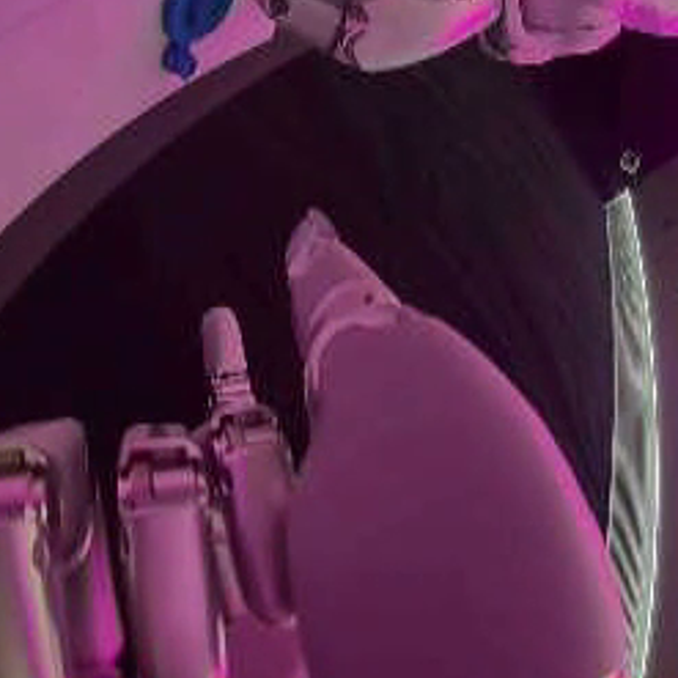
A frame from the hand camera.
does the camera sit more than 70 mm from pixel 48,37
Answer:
yes
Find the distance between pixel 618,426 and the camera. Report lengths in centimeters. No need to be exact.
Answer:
approximately 164 cm
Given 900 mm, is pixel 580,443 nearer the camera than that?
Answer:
no
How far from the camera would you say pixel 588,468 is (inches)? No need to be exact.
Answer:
approximately 54 in
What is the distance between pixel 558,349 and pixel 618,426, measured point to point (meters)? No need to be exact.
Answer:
approximately 0.79 m
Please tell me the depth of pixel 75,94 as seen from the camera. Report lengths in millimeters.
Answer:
approximately 171 mm
